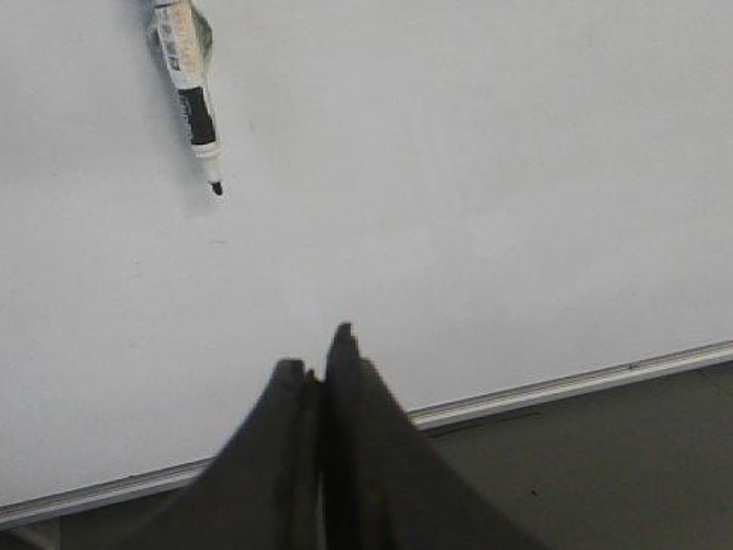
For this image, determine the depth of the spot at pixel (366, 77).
387 mm
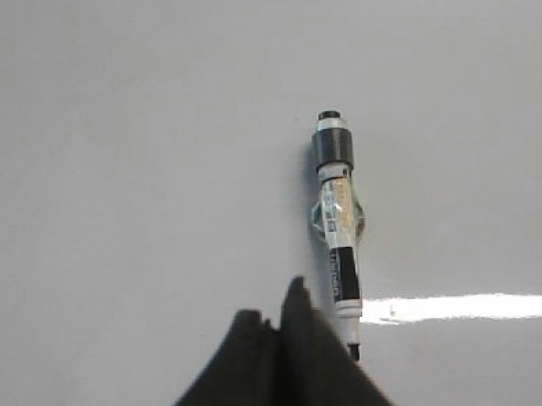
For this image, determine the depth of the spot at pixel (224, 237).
386 mm
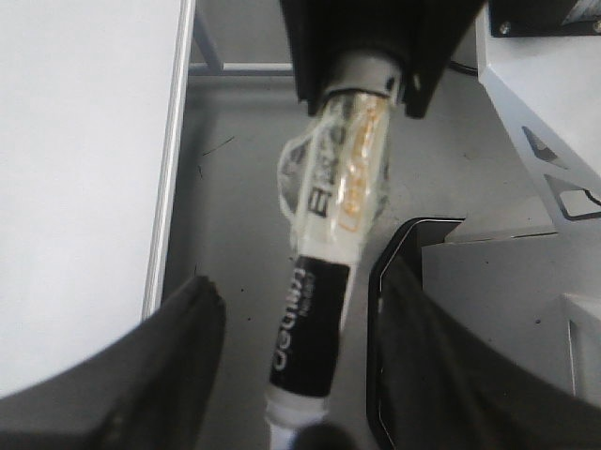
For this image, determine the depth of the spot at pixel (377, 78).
104 mm
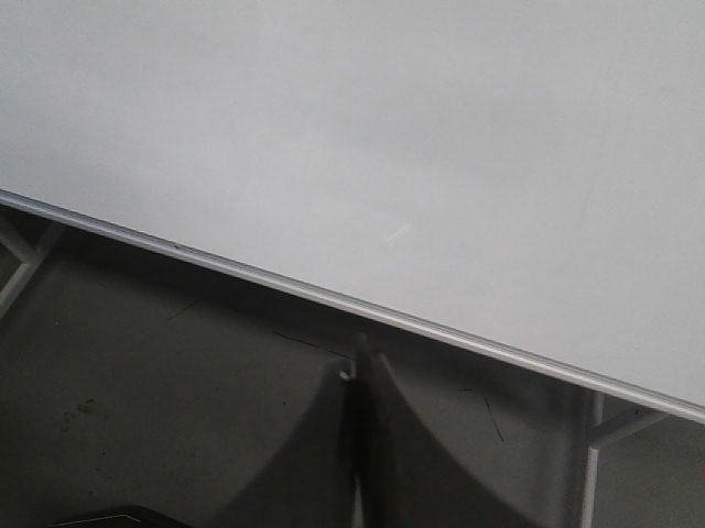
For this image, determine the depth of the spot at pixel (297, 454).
76 mm
